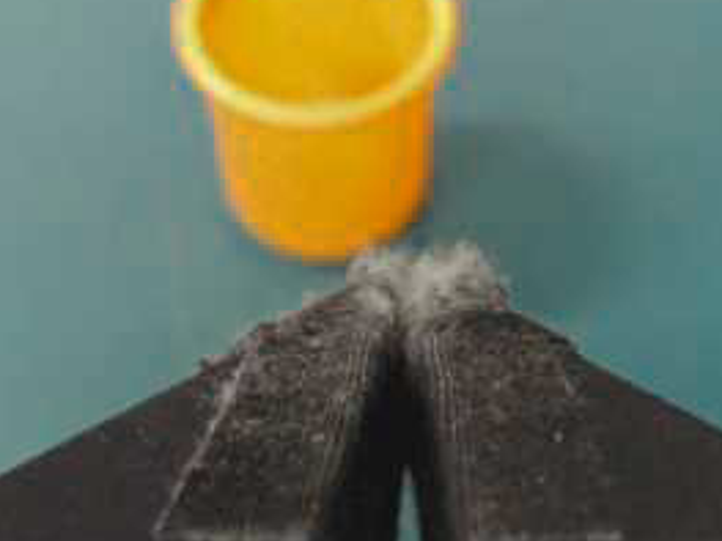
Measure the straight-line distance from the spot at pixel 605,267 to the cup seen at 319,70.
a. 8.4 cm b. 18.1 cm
a
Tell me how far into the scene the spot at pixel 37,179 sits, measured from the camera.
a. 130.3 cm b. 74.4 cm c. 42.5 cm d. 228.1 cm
c
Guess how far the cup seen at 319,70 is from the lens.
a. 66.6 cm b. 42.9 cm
b
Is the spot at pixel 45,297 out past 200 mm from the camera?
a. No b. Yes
b
